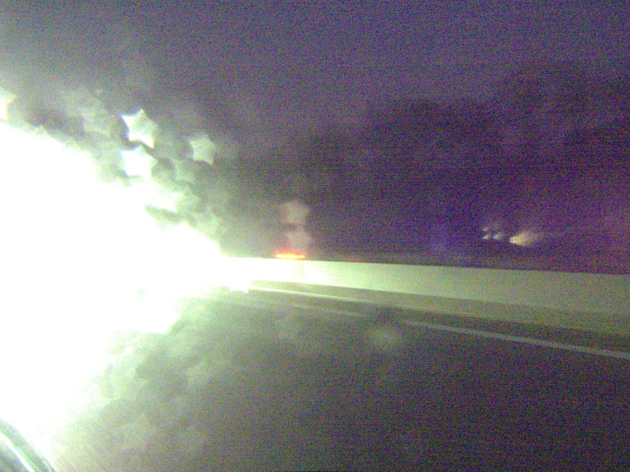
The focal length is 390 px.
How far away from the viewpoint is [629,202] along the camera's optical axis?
30070mm

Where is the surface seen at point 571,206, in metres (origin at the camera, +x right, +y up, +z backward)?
(21.61, 2.40, -32.75)

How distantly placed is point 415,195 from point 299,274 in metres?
34.5

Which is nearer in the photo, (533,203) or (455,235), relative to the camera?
(455,235)

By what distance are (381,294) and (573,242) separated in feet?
88.1

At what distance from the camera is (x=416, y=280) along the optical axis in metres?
8.30

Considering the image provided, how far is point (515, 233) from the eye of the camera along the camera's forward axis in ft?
110

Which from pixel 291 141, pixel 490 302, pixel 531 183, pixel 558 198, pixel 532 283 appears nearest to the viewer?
pixel 291 141

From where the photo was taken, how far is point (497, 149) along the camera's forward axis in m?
41.9

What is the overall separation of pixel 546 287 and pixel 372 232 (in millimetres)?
37657

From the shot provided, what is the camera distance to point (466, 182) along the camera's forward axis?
47.0 meters

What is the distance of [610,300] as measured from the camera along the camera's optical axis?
601 centimetres

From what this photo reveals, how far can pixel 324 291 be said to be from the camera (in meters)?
9.86

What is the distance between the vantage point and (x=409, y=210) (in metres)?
44.1

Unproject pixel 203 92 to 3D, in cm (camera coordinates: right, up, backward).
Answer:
(-33, 42, -118)

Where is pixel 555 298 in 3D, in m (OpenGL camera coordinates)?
(4.02, -1.02, -6.50)

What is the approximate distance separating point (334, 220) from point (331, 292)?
36.4 metres

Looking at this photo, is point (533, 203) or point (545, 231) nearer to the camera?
point (545, 231)

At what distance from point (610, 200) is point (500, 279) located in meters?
30.8

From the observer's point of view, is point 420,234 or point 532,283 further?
point 420,234

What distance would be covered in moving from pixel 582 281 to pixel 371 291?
13.4ft

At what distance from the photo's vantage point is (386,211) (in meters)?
46.7

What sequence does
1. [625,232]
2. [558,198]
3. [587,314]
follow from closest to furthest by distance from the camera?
[587,314] → [625,232] → [558,198]
